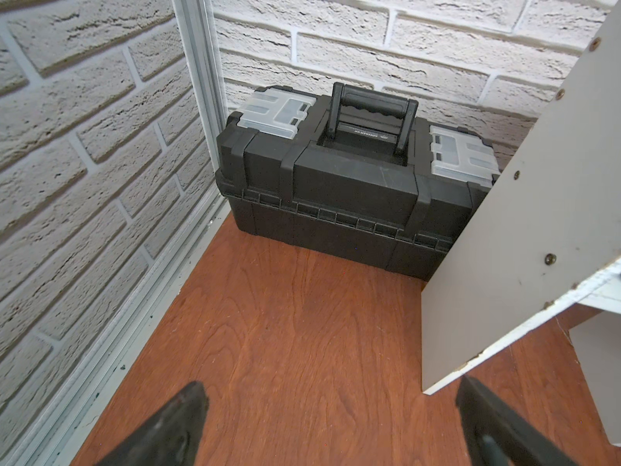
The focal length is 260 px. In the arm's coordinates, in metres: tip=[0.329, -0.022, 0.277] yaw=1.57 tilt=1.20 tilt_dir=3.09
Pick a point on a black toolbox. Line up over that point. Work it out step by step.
Black toolbox: pixel (328, 183)
Going straight down, the gripper lands at: (305, 453)
Error right in the image ~ 0.004 m
Error up in the image ~ 0.252 m
Image right, in the arm's axes = (cos(yaw), sin(yaw)) = (cos(1.57), sin(1.57)) = (0.001, 1.000)
Image up, in the arm's axes = (-sin(yaw), cos(yaw)) = (-1.000, 0.001)
Move = error right * image right + error up * image up = 0.004 * (0.001, 1.000) + 0.252 * (-1.000, 0.001) = (-0.252, 0.004) m
New position = tip + move = (0.329, -0.022) + (-0.252, 0.004) = (0.077, -0.018) m
Distance to move = sqrt((-0.252)**2 + 0.004**2) = 0.252 m
Already lined up (within 0.02 m)? 0.252 >= 0.02, so no
